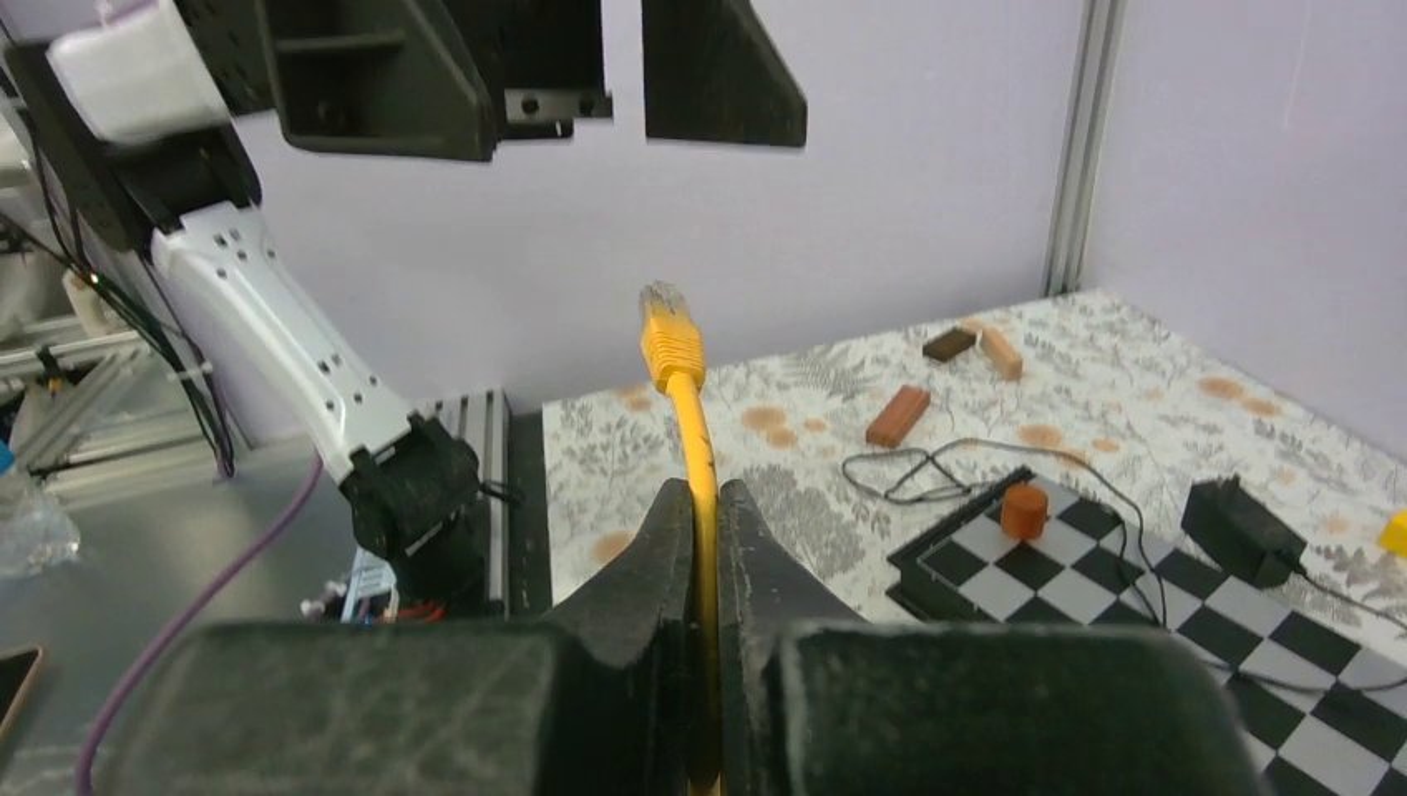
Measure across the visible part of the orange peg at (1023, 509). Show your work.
Actual size ~ 4.3 cm
Edge pixels: (1023, 481), (1023, 541)
Apparent size = 541 - 481 = 60 px
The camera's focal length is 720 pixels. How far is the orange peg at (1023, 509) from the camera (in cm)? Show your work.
Distance = focal length * actual size / apparent size = 720 * 4.3 / 60 = 51.6 cm
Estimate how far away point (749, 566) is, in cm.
9.5
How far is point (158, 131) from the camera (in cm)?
39.6
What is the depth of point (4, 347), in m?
1.087
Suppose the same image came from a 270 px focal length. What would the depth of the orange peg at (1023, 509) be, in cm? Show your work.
Distance = focal length * actual size / apparent size = 270 * 4.3 / 60 = 19.4 cm
